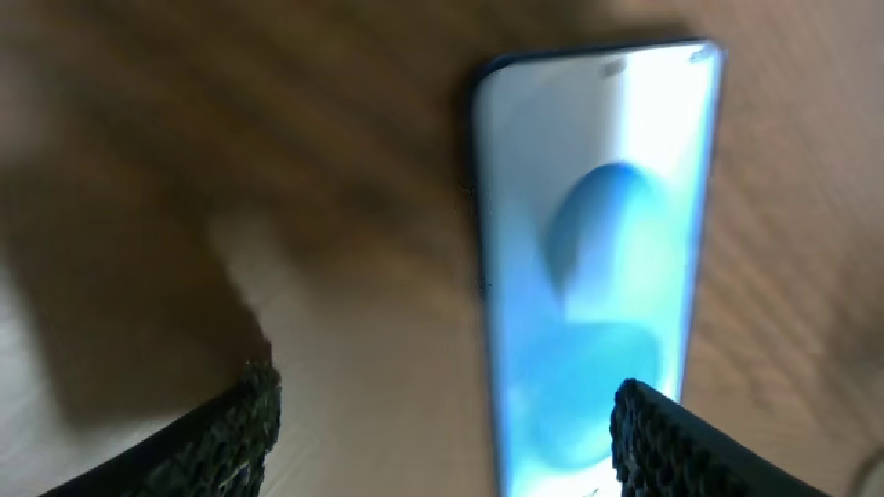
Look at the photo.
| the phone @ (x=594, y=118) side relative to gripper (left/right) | right |
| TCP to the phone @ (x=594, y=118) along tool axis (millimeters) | 40 |
